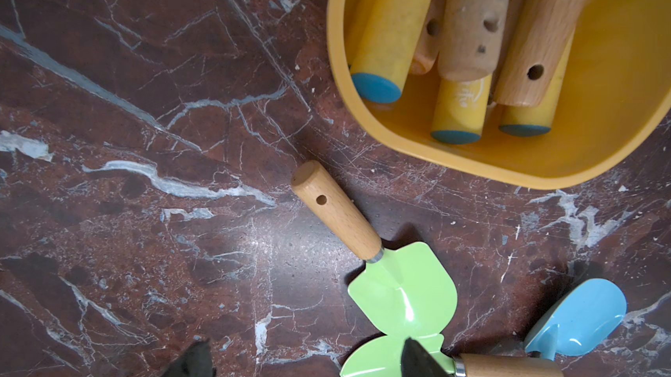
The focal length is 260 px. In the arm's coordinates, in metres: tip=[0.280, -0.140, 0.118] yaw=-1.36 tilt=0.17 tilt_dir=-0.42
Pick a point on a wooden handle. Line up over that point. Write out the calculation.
Wooden handle: pixel (315, 185)
Going straight down, the gripper lands at: (290, 226)
Error right in the picture: about 0.012 m
Error up in the picture: about 0.039 m
Picture right, in the arm's axes = (cos(yaw), sin(yaw)) = (cos(-1.36), sin(-1.36)) = (0.209, -0.978)
Picture up, in the arm's axes = (-sin(yaw), cos(yaw)) = (0.978, 0.209)
Move = error right * picture right + error up * picture up = 0.012 * (0.209, -0.978) + 0.039 * (0.978, 0.209) = (0.041, -0.004) m
Target = tip + move = (0.280, -0.140) + (0.041, -0.004) = (0.321, -0.144) m
Distance to move = sqrt(0.041^2 + (-0.004)^2) = 0.041 m
Lined up already (within 0.02 m)? 0.041 >= 0.02, so no
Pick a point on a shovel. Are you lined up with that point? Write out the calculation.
Shovel: pixel (587, 315)
Going straight down, the gripper lands at: (290, 226)
Error right in the picture: about 0.257 m
Error up in the picture: about -0.084 m
Picture right, in the arm's axes = (cos(yaw), sin(yaw)) = (cos(-1.36), sin(-1.36)) = (0.209, -0.978)
Picture up, in the arm's axes = (-sin(yaw), cos(yaw)) = (0.978, 0.209)
Move = error right * picture right + error up * picture up = 0.257 * (0.209, -0.978) + (-0.084) * (0.978, 0.209) = (-0.028, -0.269) m
Target = tip + move = (0.280, -0.140) + (-0.028, -0.269) = (0.252, -0.409) m
Distance to move = sqrt((-0.028)^2 + (-0.269)^2) = 0.270 m
Lined up (within 0.02 m)? 0.270 >= 0.02, so no
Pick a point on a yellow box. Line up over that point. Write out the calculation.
Yellow box: pixel (613, 62)
Going straight down, the gripper lands at: (290, 226)
Error right in the picture: about 0.173 m
Error up in the picture: about 0.100 m
Picture right, in the arm's axes = (cos(yaw), sin(yaw)) = (cos(-1.36), sin(-1.36)) = (0.209, -0.978)
Picture up, in the arm's axes = (-sin(yaw), cos(yaw)) = (0.978, 0.209)
Move = error right * picture right + error up * picture up = 0.173 * (0.209, -0.978) + 0.100 * (0.978, 0.209) = (0.134, -0.148) m
Target = tip + move = (0.280, -0.140) + (0.134, -0.148) = (0.414, -0.288) m
Distance to move = sqrt(0.134^2 + (-0.148)^2) = 0.200 m
Lined up already (within 0.02 m)? 0.200 >= 0.02, so no
